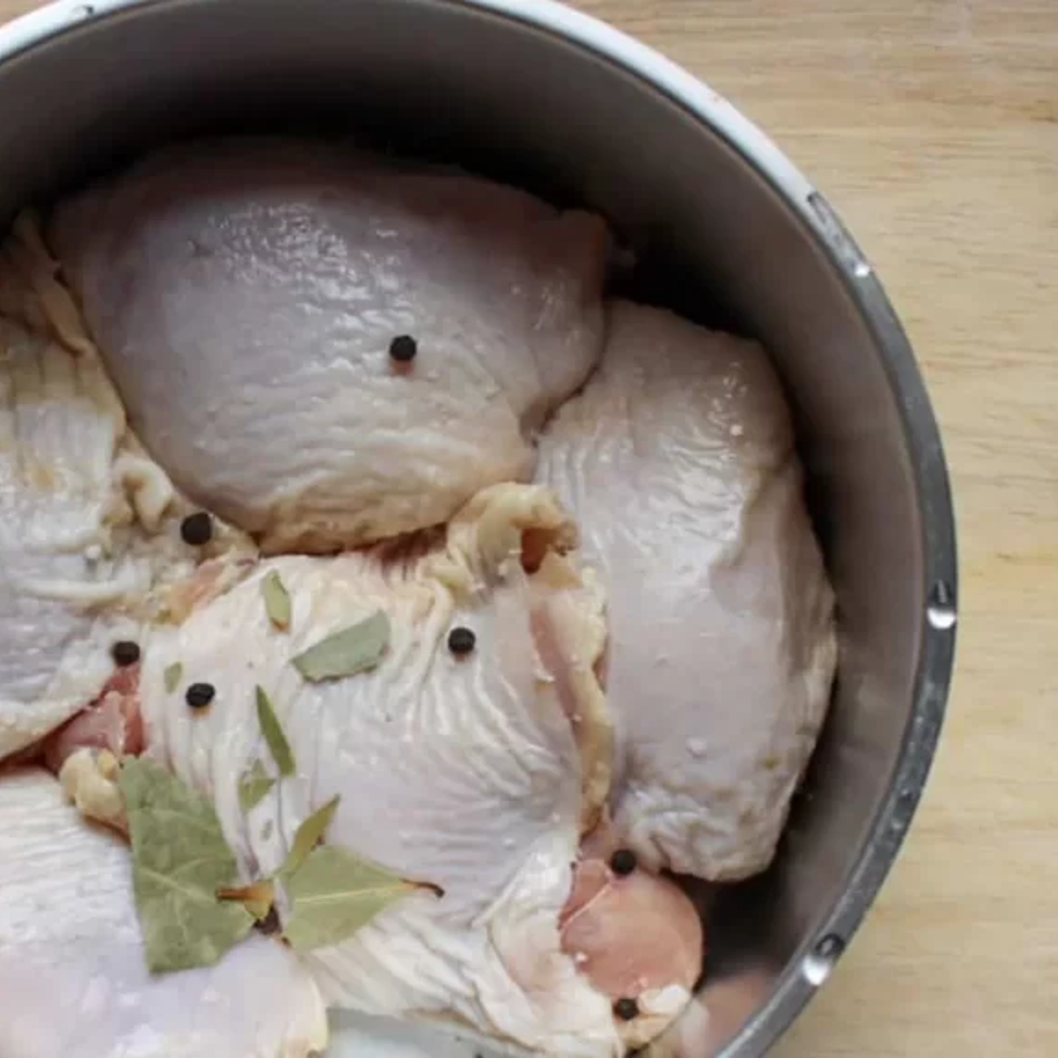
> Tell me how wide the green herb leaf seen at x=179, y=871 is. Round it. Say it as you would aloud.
two centimetres
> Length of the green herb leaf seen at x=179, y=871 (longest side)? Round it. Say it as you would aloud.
four centimetres
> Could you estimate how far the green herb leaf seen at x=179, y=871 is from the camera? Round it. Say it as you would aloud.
forty-eight centimetres
